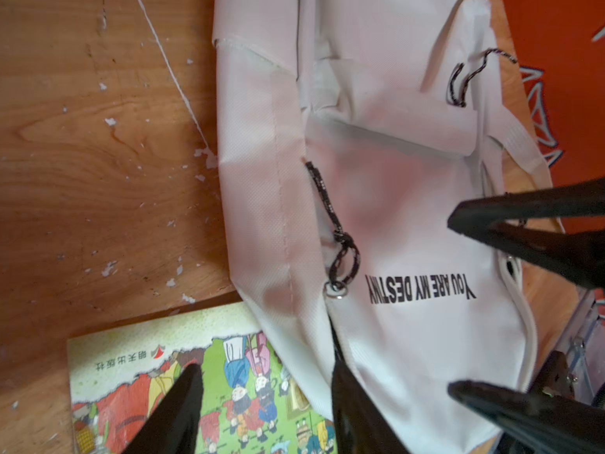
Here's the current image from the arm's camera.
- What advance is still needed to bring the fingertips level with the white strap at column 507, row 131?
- around 271 millimeters
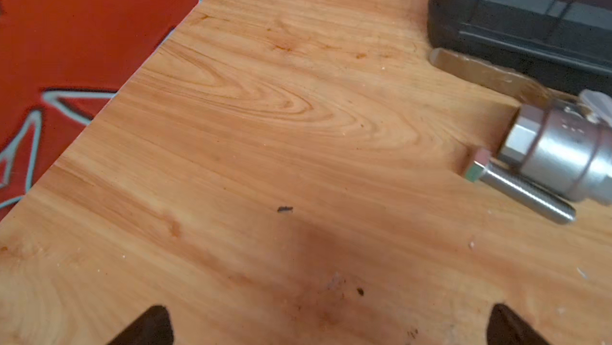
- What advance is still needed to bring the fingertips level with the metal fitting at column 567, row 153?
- around 98 millimeters
